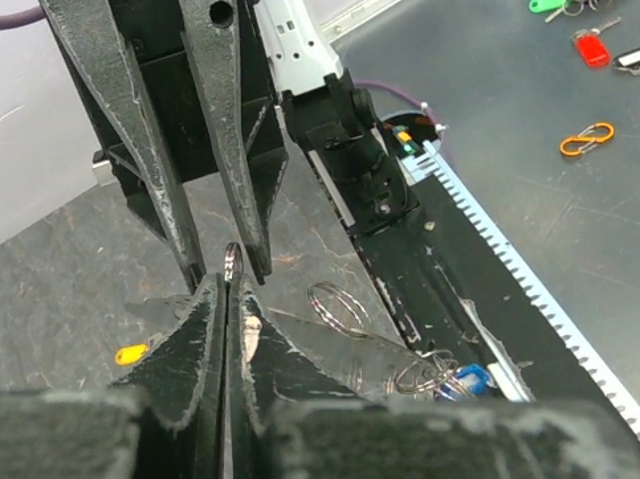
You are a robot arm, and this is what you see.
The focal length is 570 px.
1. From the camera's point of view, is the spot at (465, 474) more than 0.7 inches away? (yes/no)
Yes
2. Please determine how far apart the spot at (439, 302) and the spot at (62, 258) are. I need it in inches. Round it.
I get 22 inches.
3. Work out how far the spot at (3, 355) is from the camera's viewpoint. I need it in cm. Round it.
Close to 76 centimetres.
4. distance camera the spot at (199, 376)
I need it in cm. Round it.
It's about 8 centimetres away.
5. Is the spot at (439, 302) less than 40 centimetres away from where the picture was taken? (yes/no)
No
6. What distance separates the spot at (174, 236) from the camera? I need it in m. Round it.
Looks like 0.16 metres.
